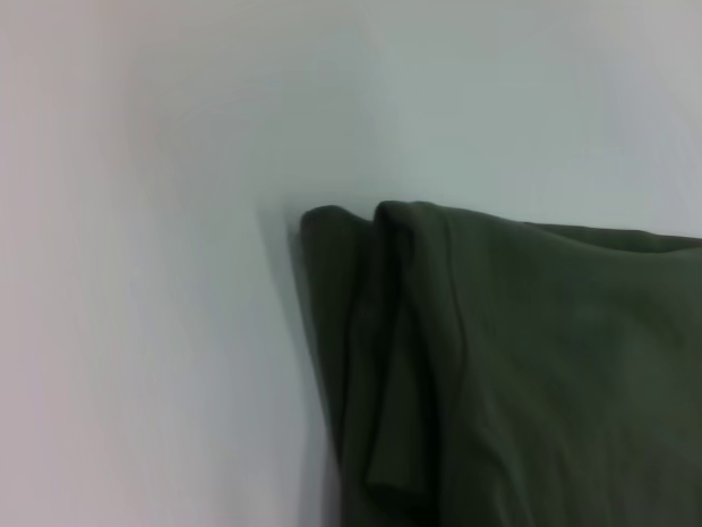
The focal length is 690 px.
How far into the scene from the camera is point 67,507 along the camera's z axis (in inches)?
6.39

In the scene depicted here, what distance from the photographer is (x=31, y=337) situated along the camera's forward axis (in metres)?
0.175

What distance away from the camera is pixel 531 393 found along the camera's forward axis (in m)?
0.233

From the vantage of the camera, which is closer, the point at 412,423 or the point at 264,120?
the point at 412,423

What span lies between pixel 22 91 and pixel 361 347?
126mm

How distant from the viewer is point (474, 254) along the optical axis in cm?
24.8

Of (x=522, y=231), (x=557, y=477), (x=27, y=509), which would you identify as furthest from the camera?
(x=522, y=231)

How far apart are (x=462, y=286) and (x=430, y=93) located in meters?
0.110

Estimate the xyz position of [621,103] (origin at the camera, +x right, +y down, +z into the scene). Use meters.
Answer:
(0.155, -0.092, 0.403)

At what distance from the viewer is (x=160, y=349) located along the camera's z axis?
19.0 cm

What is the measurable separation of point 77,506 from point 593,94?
0.337m

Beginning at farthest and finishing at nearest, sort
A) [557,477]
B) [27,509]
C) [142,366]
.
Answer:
[557,477]
[142,366]
[27,509]

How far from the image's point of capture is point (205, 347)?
0.198 m

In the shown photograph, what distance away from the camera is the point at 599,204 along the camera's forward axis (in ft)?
1.126

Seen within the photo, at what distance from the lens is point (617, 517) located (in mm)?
234

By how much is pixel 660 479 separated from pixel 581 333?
0.192 feet

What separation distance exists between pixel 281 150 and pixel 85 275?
86mm

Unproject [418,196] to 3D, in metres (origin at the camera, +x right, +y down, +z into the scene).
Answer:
(0.027, -0.027, 0.273)

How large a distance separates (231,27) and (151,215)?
0.091 meters

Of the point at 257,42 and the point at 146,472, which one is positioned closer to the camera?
the point at 146,472

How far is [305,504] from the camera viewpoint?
194mm

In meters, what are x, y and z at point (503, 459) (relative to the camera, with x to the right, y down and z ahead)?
(0.046, 0.059, 0.209)

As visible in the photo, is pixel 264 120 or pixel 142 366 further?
pixel 264 120
